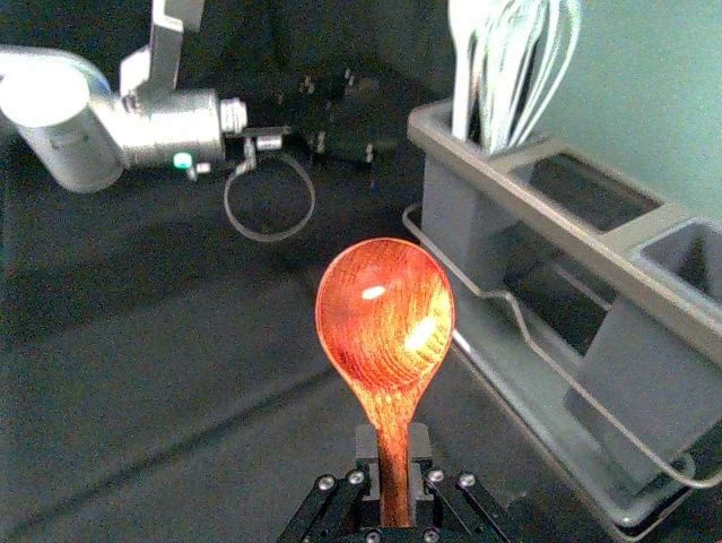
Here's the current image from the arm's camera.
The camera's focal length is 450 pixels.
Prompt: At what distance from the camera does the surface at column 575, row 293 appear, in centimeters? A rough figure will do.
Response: 39 cm

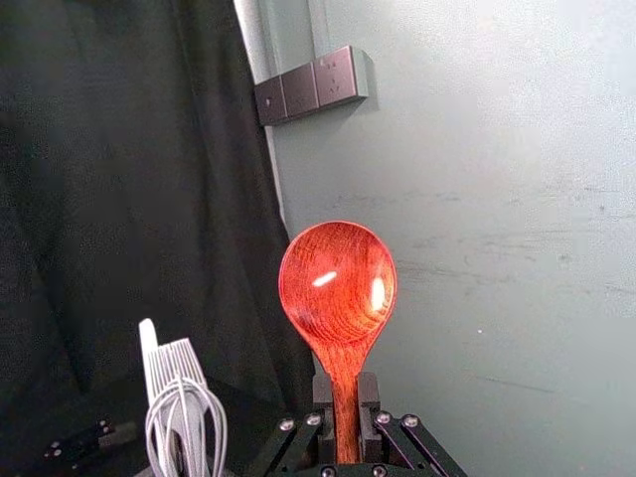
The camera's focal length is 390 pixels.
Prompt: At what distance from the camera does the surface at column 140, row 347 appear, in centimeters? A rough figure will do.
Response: 80 cm

